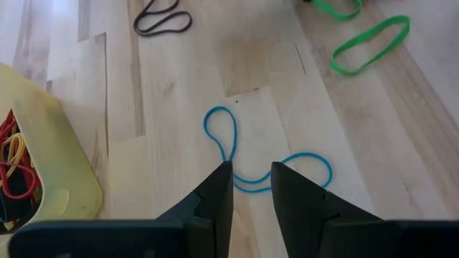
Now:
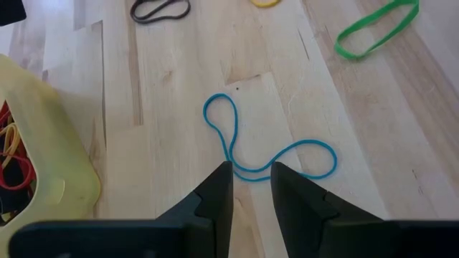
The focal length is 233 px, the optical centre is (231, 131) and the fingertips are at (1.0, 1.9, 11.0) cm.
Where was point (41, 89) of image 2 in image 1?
[45, 99]
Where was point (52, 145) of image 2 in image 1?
[56, 155]
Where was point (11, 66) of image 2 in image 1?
[15, 76]
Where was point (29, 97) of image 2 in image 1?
[33, 107]
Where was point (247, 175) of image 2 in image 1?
[246, 186]
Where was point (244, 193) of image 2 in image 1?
[242, 204]
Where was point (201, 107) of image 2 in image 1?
[201, 119]
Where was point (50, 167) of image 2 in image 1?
[54, 176]
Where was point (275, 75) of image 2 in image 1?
[273, 89]
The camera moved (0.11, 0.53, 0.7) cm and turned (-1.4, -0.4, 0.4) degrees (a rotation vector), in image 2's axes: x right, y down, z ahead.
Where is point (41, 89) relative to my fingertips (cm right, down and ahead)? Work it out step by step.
In image 1: (45, 99)
Lens distortion: small
Without the rotation = (45, 99) rotated by (1.4, 0.4, -0.4) degrees = (47, 95)
Shift in x = 47 − 41 = 6 px, too small to triangulate
Estimated depth ≈ 24.2 cm
Right of the camera ≈ -20.0 cm
Down from the camera ≈ -4.4 cm
From the fingertips = (right, down, depth) − fingertips = (-20.0, -4.4, 24.2) − (1.0, 1.9, 11.0) = (-21.0, -6.3, 13.2) cm
Between the fingers? no
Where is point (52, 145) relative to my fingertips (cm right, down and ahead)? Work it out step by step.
In image 1: (56, 155)
Lens distortion: small
Without the rotation = (56, 155) rotated by (1.4, 0.4, -0.4) degrees = (59, 150)
Shift in x = 59 − 52 = 7 px, too small to triangulate
Estimated depth ≈ 19.3 cm
Right of the camera ≈ -15.0 cm
Down from the camera ≈ 1.2 cm
From the fingertips = (right, down, depth) − fingertips = (-15.0, 1.2, 19.3) − (1.0, 1.9, 11.0) = (-16.0, -0.7, 8.3) cm
Between the fingers? no
